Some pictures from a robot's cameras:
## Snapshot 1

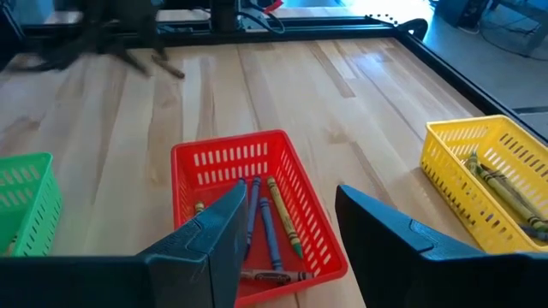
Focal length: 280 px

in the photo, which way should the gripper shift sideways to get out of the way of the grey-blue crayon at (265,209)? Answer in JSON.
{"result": "right"}
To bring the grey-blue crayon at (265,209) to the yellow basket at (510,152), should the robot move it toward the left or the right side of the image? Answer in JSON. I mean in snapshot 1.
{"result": "right"}
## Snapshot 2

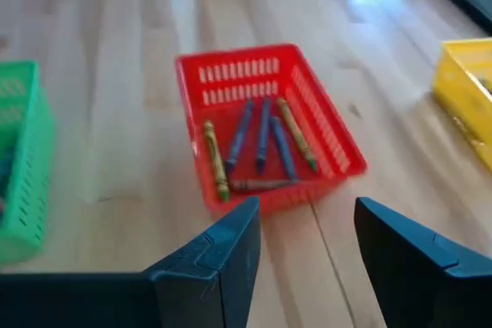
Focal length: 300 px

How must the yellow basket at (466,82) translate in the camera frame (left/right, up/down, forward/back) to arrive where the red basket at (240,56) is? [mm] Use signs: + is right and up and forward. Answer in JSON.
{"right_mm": -220, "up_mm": 18, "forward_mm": -20}
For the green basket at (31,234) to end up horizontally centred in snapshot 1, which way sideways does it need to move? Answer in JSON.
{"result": "right"}
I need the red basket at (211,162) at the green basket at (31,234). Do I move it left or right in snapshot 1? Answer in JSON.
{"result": "left"}
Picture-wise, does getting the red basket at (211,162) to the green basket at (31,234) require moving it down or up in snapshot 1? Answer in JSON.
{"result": "down"}
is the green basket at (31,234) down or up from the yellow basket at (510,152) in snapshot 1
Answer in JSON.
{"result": "down"}
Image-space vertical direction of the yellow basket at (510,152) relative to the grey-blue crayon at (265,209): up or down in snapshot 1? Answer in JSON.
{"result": "up"}
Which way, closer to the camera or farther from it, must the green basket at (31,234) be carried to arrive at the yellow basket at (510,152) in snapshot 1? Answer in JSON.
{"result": "farther"}
